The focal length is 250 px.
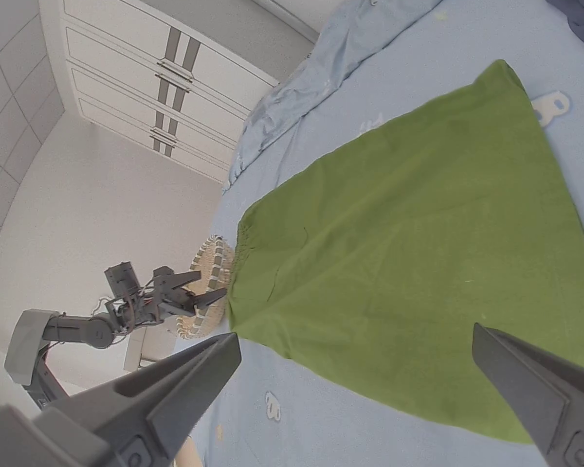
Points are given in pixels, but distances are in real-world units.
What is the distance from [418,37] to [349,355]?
1.475 ft

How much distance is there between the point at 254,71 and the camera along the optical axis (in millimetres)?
1186

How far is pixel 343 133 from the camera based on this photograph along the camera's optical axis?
0.395 meters

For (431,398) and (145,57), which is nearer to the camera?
(431,398)

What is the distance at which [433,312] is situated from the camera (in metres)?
0.144

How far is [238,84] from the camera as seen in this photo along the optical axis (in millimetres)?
1303

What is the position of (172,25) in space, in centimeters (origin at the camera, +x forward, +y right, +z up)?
(99.7, -66.2, 100.4)

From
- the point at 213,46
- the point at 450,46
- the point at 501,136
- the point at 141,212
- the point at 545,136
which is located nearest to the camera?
the point at 545,136

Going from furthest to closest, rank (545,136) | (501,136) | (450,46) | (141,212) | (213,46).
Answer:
(141,212), (213,46), (450,46), (501,136), (545,136)

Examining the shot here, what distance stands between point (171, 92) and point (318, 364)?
1.835 m

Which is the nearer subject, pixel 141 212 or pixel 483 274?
pixel 483 274

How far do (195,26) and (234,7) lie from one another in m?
0.324

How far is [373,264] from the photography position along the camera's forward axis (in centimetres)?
19.4

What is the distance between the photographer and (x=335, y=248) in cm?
24.5

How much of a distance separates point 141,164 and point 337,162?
9.097ft

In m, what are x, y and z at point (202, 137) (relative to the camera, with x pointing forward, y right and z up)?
(1.911, -0.731, 0.735)

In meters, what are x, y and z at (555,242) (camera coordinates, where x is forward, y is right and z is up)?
(0.094, 0.147, -0.009)

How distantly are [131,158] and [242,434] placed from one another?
2.796m

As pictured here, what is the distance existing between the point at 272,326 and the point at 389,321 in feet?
0.441

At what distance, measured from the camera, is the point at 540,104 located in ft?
0.385

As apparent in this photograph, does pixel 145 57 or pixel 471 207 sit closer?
pixel 471 207

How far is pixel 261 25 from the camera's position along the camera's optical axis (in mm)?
1204

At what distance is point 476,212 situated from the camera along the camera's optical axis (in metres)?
0.144
